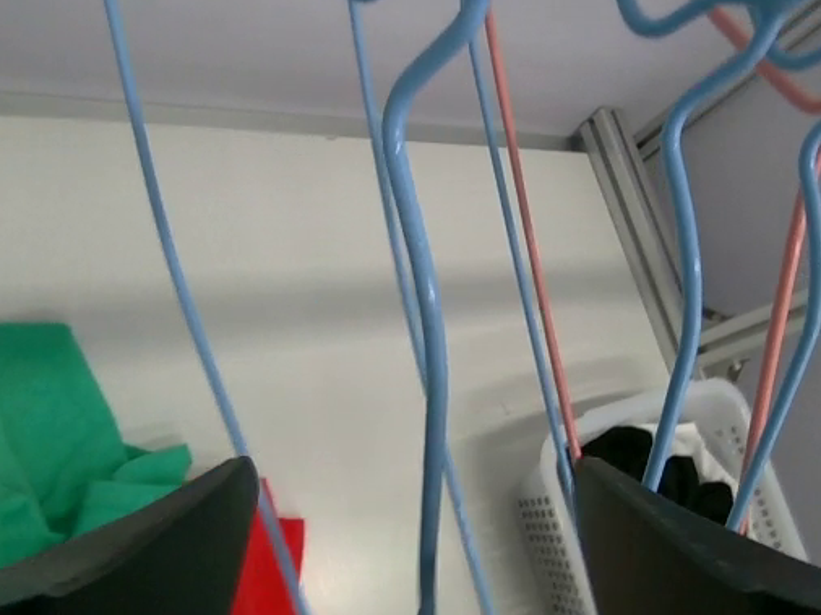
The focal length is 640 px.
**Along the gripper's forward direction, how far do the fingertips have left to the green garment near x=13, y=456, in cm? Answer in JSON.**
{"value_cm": 14.3}

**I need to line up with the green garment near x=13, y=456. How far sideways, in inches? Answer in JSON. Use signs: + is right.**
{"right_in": -10.1}

